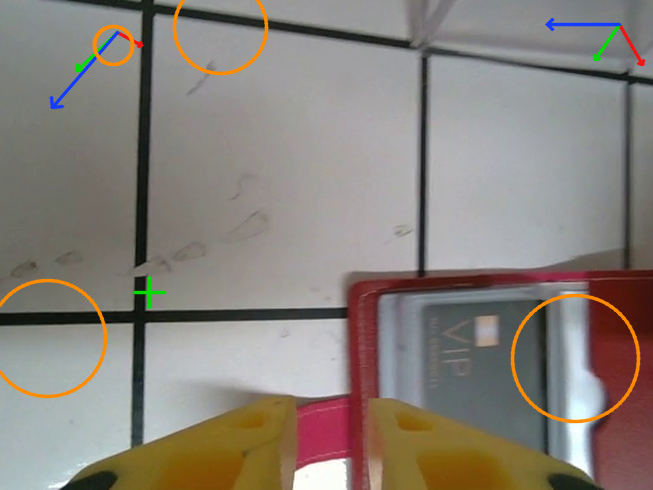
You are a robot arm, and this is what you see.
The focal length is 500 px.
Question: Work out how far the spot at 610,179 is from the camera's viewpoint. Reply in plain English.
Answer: I'd estimate 21.4 cm.

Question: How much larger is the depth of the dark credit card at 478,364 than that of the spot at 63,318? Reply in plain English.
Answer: Just about 3.1 cm.

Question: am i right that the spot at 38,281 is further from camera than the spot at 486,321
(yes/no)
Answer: no

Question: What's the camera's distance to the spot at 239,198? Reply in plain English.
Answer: I'd estimate 16.8 cm.

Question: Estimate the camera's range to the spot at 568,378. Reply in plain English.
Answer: The depth is 19.7 cm.

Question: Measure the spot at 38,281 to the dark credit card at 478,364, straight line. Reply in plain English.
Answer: Around 15.2 cm.

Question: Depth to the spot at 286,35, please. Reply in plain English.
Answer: Somewhere near 17.2 cm.

